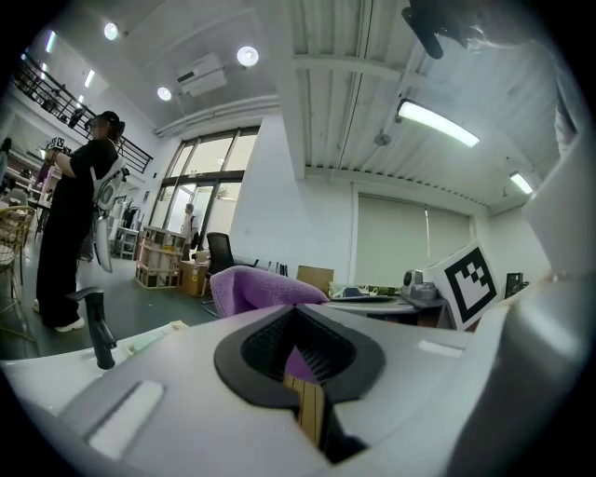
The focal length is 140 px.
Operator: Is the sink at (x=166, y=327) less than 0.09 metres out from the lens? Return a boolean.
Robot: I can't answer that: there isn't a sink in the photo.
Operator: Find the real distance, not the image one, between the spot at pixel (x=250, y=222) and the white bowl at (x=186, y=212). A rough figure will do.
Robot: I'd need a view that shows the white bowl, and this one doesn't.
